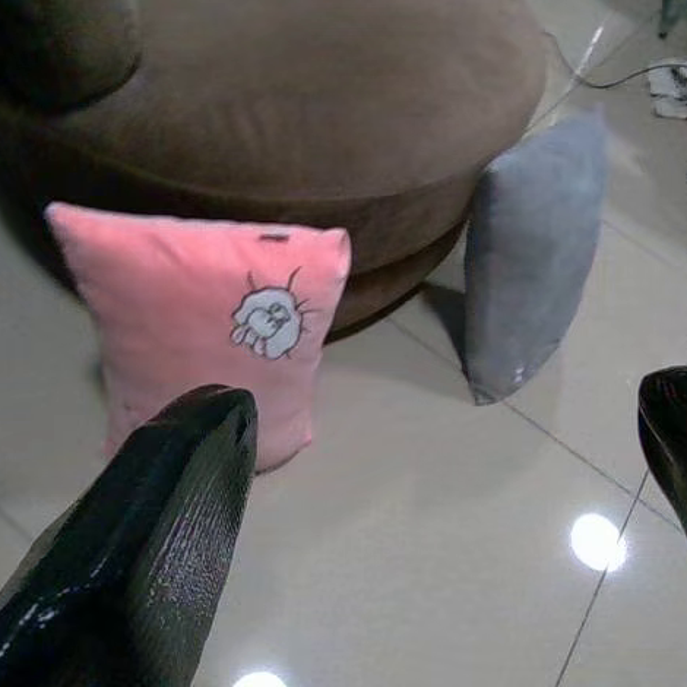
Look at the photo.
- Would a person facing the camera need to reach to their right to get the grey pillow located at (529, 255)?
- no
- Scanning sideways across the image, starting from which edge, left or right, would the grey pillow located at (529, 255) turn up sooner?
- right
